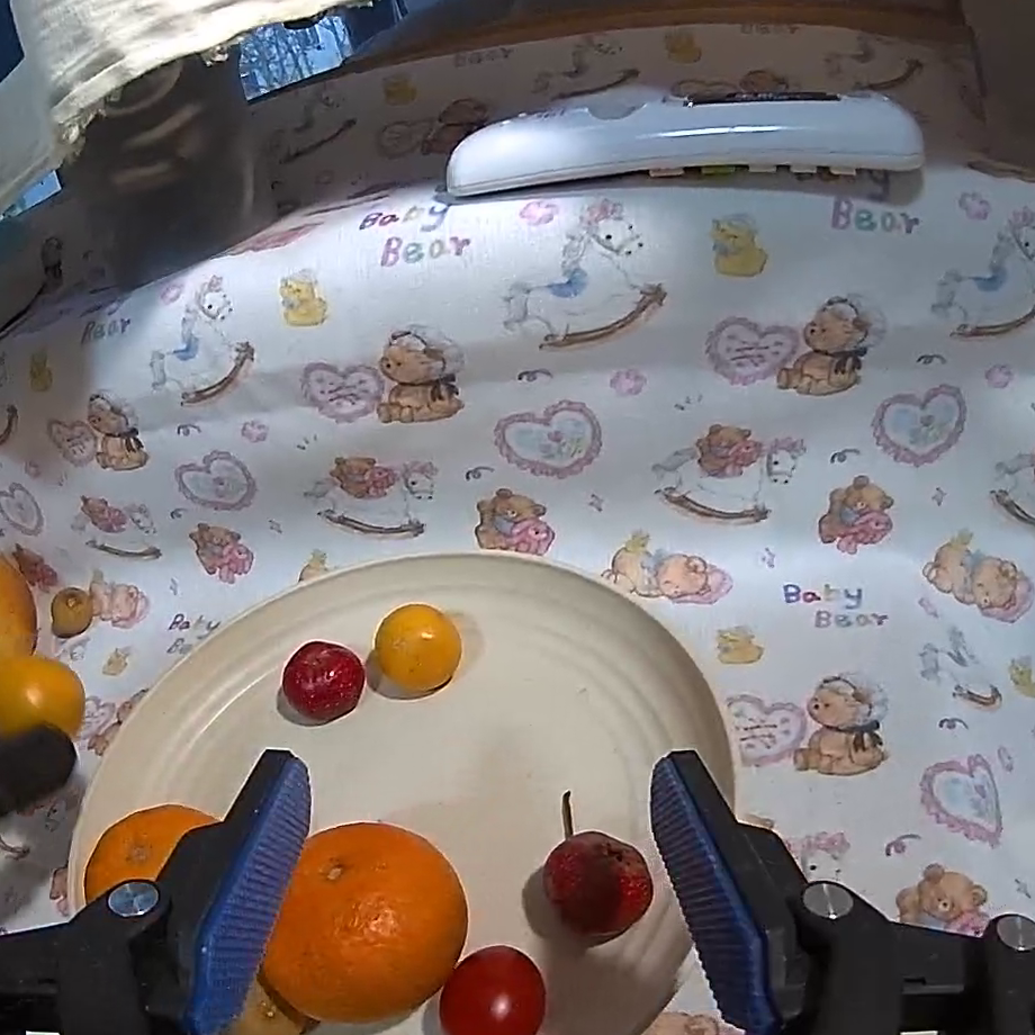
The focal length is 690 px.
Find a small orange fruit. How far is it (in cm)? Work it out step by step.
Position in the image: (416, 648)
Opposite edges: (375, 671), (458, 628)
Size in the image = √((458 - 375)² + (671 - 628)²) = 93 px
True size ≈ 3.1 cm
Distance = focal length · true size / size in the image = 690 · 3.1 / 93 = 23.0 cm
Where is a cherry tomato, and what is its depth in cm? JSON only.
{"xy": [493, 1000], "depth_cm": 12.7}
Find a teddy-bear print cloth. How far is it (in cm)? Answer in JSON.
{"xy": [932, 500], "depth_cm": 21.4}
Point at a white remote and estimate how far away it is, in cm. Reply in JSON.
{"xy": [690, 134], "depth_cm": 14.8}
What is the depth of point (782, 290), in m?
0.172
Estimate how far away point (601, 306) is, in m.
0.186
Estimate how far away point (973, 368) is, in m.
0.175
